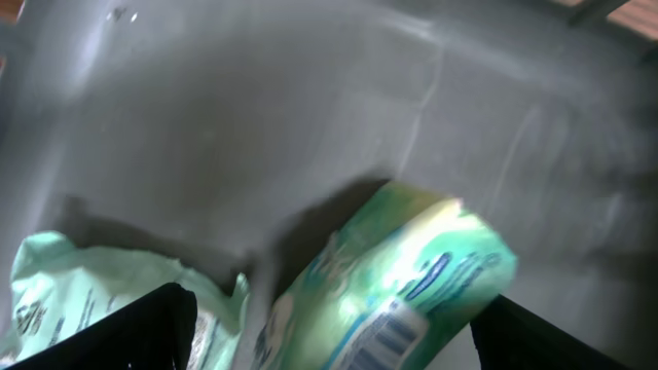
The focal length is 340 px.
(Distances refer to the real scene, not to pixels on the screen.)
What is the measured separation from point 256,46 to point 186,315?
94 millimetres

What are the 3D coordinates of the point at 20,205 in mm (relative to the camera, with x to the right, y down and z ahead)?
(-109, 7, 116)

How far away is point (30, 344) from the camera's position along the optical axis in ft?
0.329

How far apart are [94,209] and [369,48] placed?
0.118m

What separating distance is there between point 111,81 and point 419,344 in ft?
0.439

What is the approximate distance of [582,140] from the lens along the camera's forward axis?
126 mm

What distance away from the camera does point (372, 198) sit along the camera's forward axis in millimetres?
120

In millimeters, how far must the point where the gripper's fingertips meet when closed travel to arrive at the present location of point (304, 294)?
7

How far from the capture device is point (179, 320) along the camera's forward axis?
9.3 cm

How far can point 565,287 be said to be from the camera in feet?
0.417

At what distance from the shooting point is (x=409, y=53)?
0.409ft

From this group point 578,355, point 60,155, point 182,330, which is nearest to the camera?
point 578,355

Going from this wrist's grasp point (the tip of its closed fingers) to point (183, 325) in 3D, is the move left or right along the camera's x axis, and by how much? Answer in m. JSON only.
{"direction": "left", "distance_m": 0.041}

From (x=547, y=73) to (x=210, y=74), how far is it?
0.412ft

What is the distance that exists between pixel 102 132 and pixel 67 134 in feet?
0.038

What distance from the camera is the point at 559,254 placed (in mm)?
127

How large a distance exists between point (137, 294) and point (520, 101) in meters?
0.150

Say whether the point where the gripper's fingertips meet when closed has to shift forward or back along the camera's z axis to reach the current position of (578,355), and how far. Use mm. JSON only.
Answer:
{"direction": "back", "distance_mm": 35}

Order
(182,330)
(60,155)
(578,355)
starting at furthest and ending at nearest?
(60,155) → (182,330) → (578,355)

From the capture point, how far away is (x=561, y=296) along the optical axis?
12.7 cm

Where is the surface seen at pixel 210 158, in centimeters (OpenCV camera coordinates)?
(-4.5, -1.0, 12.3)

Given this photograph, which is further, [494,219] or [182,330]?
[494,219]

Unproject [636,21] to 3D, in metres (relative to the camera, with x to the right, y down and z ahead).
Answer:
(0.094, -0.051, 0.102)

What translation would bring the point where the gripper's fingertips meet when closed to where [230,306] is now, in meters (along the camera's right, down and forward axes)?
(-0.033, 0.008, 0.019)

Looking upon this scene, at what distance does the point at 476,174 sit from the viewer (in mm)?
126

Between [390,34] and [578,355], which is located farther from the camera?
[390,34]
